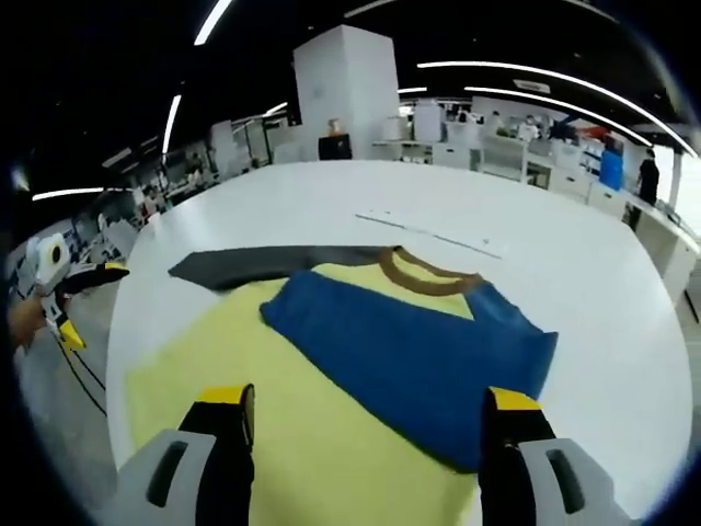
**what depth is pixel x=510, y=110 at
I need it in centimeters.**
Pixel x=510, y=110 sits about 386.1 cm away.

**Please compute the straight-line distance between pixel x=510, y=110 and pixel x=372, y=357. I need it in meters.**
Roughly 6.995 m in a straight line.

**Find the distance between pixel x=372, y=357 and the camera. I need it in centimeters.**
The camera is 19.1 cm from pixel x=372, y=357.

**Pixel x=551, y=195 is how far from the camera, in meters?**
0.542 m.

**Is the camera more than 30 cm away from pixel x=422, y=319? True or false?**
False

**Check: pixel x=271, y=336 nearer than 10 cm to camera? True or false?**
False

